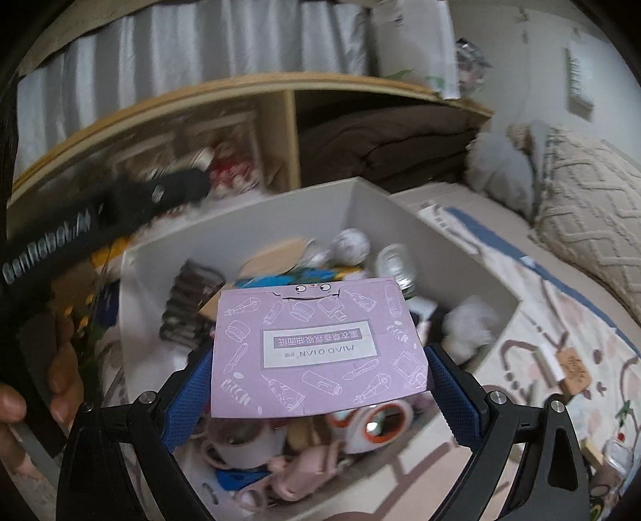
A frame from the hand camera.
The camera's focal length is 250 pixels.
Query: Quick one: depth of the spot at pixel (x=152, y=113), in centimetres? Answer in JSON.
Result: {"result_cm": 26.8}
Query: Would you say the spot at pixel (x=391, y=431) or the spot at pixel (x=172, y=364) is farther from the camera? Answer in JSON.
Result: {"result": "spot at pixel (x=172, y=364)"}
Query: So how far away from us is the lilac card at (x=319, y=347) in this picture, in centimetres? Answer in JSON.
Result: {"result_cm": 10.2}
